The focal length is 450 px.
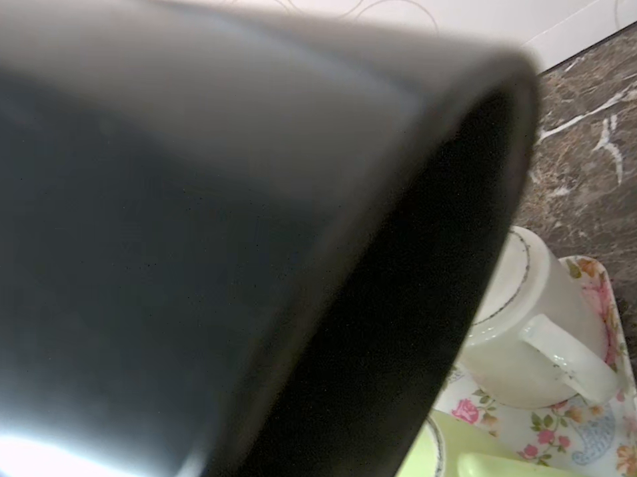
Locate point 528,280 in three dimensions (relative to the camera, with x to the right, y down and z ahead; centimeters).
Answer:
(11.0, 2.3, 27.1)

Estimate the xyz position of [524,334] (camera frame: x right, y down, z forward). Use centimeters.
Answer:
(10.6, 5.0, 26.4)

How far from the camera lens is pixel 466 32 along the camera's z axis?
0.541 m

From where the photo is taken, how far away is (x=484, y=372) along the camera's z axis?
0.285 metres

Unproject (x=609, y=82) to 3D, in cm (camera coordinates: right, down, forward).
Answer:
(22.9, -11.4, 44.3)

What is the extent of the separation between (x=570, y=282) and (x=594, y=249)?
8.4 cm

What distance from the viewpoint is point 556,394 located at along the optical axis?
29.6 cm

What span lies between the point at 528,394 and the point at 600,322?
6.0cm

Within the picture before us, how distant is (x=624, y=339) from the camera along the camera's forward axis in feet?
0.951

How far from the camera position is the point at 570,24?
51.3 centimetres

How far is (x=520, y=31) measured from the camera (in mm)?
530

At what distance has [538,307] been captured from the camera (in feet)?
0.877

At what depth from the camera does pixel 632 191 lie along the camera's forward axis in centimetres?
36.5

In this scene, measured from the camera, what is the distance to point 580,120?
17.29 inches
